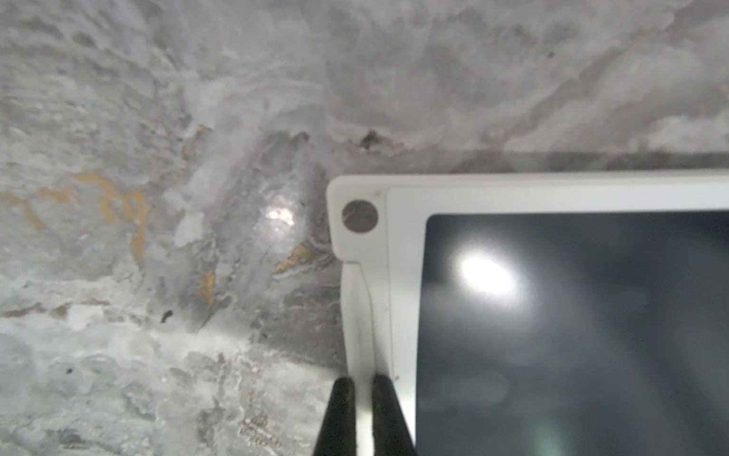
| dist the spot at [622, 279] to the screen at [612, 366] (metres) | 0.027 |
| the spot at [440, 429] ↔ the spot at [257, 407] distance (metres) | 0.056 |
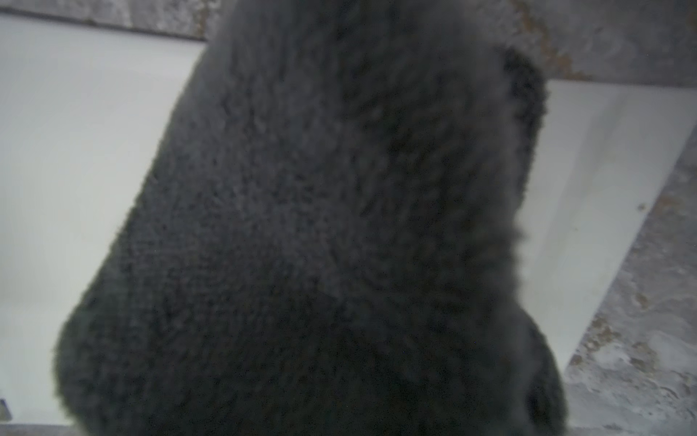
| dist the tablet at [75, 151] to the spot at [53, 238] (metres) | 0.037 |
| the spot at [97, 48] ↔ the spot at [200, 307] distance (metres) | 0.080 |
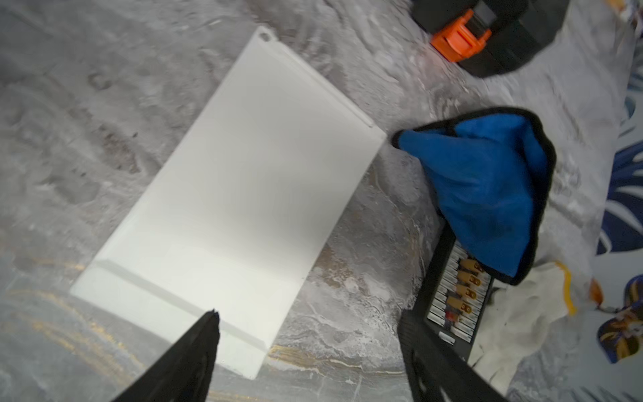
| dist the white panel at [243, 191] to the black connector strip at [455, 302] (metres) | 0.247 |
| the blue cloth at [487, 191] ↔ the spot at [51, 346] distance (metres) | 0.382 |
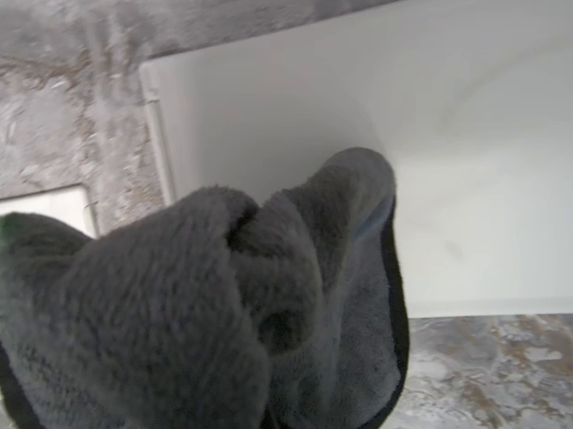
| dist the spot at [520, 91] to the spot at [173, 131] (metres) | 0.171 |
| the spot at [571, 28] ↔ the spot at [430, 349] distance (metres) | 0.159 |
